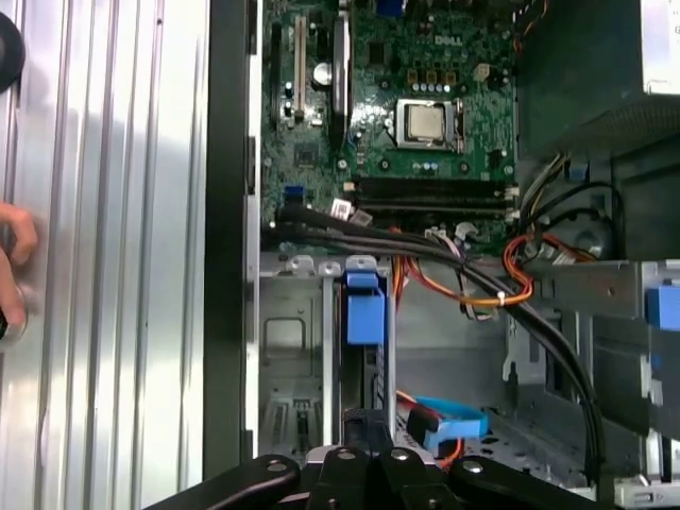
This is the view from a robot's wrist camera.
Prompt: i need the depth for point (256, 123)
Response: 0.224 metres

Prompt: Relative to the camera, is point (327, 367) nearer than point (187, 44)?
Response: yes

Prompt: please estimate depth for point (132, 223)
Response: 0.375 metres

